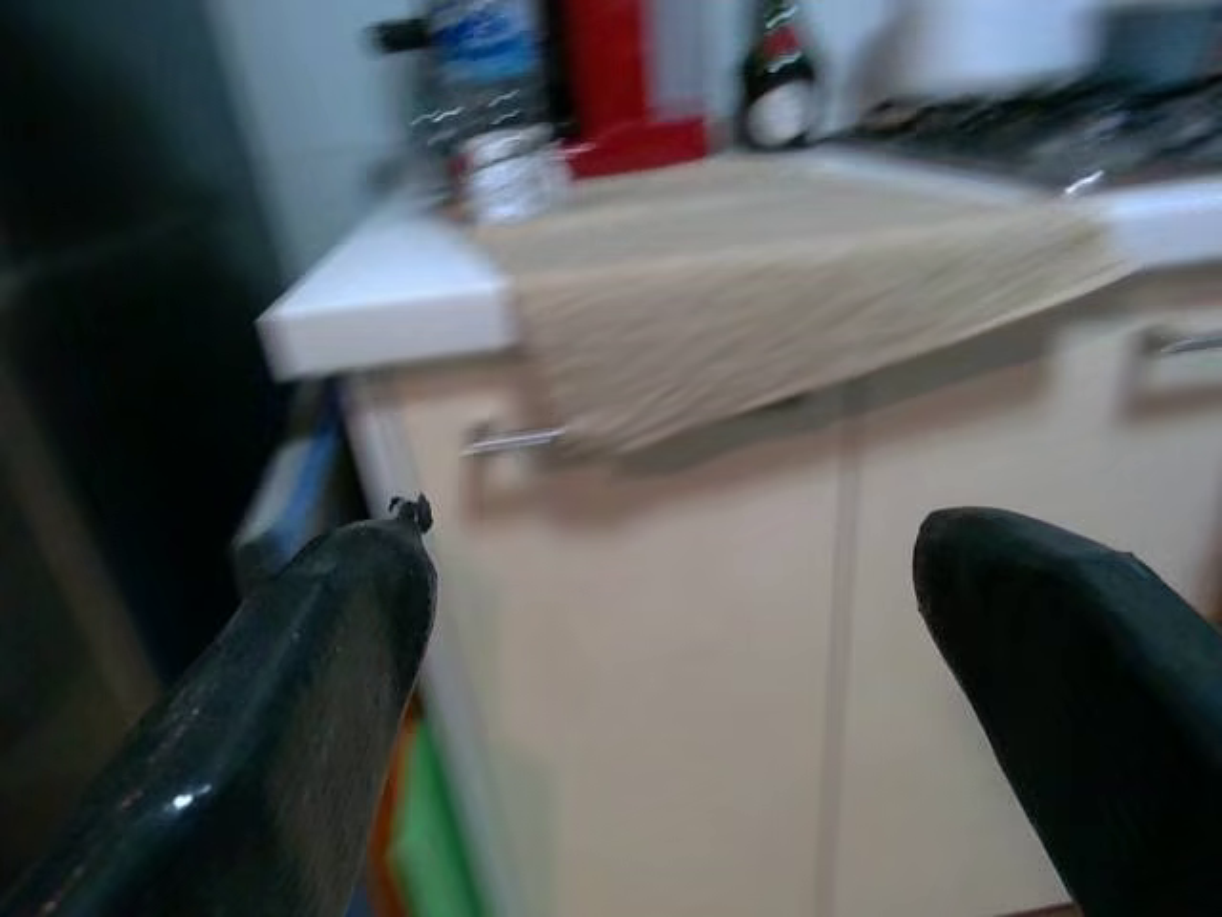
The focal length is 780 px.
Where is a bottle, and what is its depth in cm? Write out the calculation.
Location: (783, 106)
Edges: (741, 75), (818, 75)
Apparent size = 818 − 741 = 77 px
Actual size ≈ 8.1 cm
Distance = focal length × actual size ÷ apparent size = 780 × 8.1 ÷ 77 = 82.1 cm
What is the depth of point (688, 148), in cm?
75.1
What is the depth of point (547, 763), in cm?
58.3
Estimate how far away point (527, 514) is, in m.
0.48
